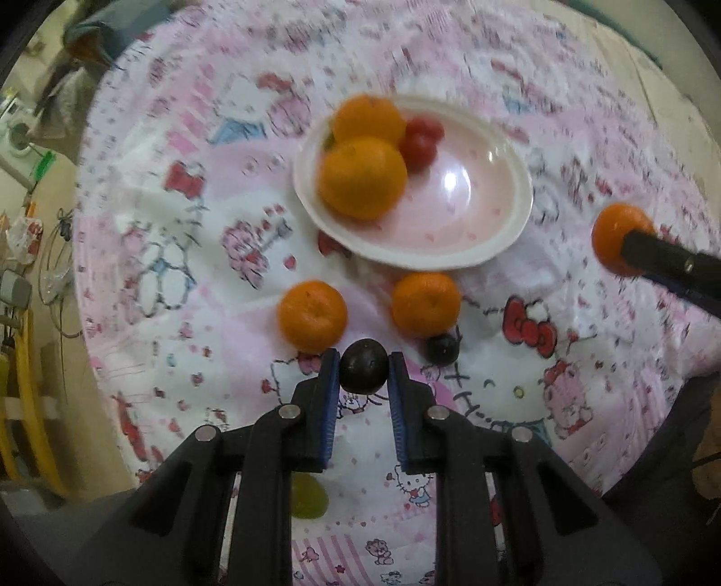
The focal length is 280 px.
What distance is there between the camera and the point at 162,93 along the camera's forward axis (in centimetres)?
20.5

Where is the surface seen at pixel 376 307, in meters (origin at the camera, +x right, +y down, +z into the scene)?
(0.010, 0.012, 0.188)

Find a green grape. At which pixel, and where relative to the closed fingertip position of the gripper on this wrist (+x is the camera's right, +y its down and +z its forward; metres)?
(308, 495), offset (-0.031, 0.085, -0.004)

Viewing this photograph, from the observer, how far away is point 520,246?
197mm

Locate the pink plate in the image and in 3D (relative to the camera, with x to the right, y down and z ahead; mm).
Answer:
[473, 217], at (91, -59, 209)

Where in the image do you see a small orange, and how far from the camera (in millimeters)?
(426,304), 162 millimeters

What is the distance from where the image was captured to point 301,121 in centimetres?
22.3

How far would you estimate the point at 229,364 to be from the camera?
0.16m

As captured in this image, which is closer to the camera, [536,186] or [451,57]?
[536,186]

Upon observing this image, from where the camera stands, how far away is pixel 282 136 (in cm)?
21.5

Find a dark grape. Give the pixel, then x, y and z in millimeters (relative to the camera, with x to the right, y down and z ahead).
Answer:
[362, 366], at (0, 32, 112)

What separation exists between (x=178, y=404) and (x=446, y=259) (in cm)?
20.5

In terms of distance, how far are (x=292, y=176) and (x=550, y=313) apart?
0.767 ft

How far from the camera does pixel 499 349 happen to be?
182 millimetres

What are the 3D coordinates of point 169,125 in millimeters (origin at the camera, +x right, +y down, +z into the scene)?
(-198, -168, 197)

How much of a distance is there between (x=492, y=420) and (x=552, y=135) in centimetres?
31.6

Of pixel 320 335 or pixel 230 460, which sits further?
pixel 320 335

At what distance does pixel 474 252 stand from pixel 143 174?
0.29m

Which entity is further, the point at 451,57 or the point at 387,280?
the point at 451,57

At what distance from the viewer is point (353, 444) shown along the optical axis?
6.21 inches

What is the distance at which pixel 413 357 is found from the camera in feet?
0.59
